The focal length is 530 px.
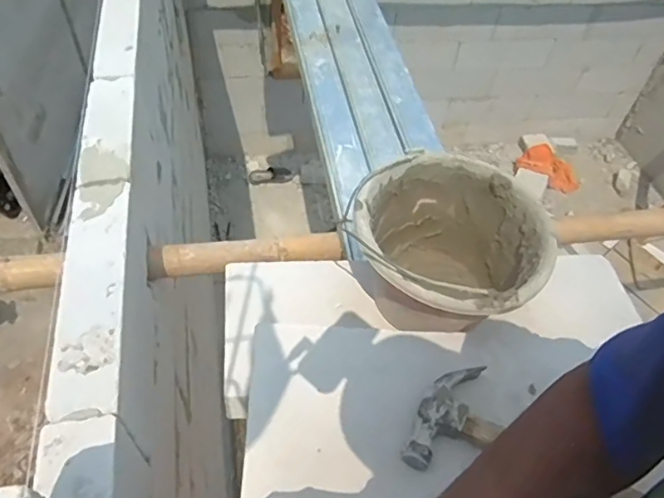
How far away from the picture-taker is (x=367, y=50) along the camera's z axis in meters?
1.336

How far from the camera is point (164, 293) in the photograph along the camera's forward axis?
1.290 metres

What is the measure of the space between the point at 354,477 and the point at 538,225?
37.1 cm

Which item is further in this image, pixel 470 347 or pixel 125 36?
pixel 125 36

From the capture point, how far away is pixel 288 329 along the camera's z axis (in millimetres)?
629

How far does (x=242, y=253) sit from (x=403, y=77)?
2.054ft

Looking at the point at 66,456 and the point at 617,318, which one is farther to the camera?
the point at 617,318

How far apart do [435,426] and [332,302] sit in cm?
25.9

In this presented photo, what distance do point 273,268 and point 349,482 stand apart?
1.079ft

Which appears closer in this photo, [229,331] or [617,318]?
[229,331]

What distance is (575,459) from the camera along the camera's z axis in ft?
1.148

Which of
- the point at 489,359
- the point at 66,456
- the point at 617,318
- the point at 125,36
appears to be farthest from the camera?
the point at 125,36

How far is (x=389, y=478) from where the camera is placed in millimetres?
533

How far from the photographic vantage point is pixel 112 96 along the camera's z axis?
923mm

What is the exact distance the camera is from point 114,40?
1.009 m

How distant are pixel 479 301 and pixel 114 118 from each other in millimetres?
661

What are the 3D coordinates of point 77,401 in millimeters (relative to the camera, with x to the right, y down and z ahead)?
(-276, 165, 585)

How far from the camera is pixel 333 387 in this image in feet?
1.919

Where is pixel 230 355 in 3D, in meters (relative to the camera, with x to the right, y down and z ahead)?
(-0.129, 0.135, 0.681)

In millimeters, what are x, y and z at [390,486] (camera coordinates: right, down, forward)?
(57, 234, 529)

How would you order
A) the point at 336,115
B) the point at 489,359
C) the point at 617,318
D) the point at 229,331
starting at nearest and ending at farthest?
1. the point at 489,359
2. the point at 229,331
3. the point at 617,318
4. the point at 336,115

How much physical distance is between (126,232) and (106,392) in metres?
0.230

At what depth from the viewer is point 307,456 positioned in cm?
53.8
